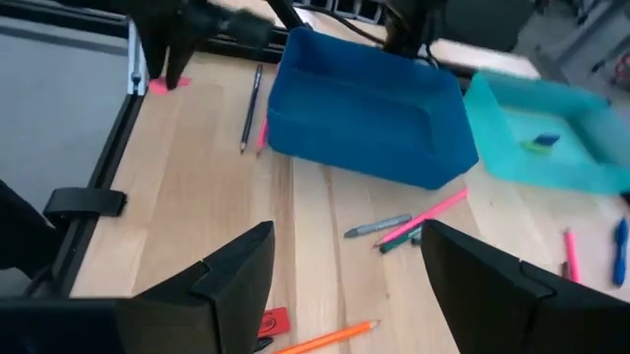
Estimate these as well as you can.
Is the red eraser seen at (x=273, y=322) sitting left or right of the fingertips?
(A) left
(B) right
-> A
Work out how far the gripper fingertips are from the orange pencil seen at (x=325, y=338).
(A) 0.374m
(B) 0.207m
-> B
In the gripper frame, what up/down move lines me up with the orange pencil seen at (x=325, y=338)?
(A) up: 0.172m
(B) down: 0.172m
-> B
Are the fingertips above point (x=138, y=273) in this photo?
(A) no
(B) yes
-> B
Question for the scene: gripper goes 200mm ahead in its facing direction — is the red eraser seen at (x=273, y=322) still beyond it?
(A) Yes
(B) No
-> B
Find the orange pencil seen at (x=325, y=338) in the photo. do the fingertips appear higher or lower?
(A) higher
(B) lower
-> A
